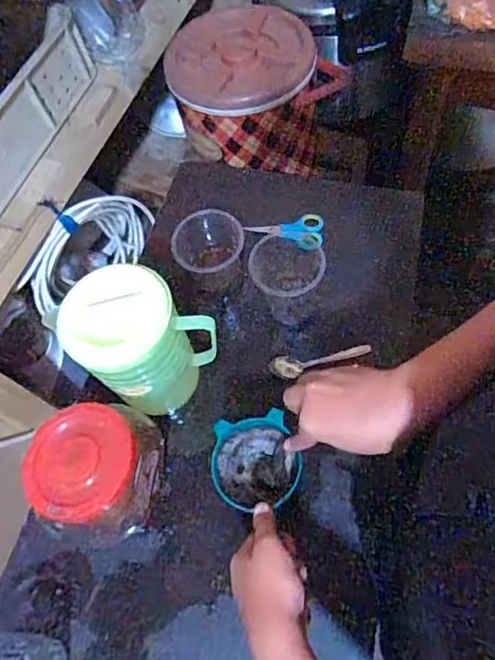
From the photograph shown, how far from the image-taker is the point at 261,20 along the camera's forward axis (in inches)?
36.11

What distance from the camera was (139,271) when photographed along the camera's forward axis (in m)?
0.546

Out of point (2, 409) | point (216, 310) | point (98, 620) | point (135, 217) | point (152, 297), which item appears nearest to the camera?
point (152, 297)

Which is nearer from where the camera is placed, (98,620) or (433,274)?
(98,620)

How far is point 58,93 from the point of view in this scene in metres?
0.950

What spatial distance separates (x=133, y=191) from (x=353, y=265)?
0.657 metres

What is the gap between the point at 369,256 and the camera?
1.212 m

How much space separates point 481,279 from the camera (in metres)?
1.170

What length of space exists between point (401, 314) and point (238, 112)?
591 mm

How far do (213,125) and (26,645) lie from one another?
0.749 metres

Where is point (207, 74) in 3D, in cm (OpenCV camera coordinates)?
(-7.1, -44.8, 87.1)

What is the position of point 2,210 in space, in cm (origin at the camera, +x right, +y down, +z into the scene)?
(-40.0, -20.3, 87.4)

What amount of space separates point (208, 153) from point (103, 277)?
0.528 metres

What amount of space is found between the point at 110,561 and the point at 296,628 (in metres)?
0.286

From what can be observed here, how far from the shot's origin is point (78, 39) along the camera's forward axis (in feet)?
3.099

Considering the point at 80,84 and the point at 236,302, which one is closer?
the point at 236,302

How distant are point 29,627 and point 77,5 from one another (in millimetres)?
1009

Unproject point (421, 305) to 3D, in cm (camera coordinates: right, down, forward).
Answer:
(39.0, -6.4, 118.5)

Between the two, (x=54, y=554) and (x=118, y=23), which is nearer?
(x=54, y=554)

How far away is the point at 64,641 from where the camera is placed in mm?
619

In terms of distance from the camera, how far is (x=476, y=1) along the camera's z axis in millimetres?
827

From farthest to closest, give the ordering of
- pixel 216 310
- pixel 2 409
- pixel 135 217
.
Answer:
pixel 135 217
pixel 2 409
pixel 216 310

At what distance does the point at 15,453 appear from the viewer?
1.010 meters
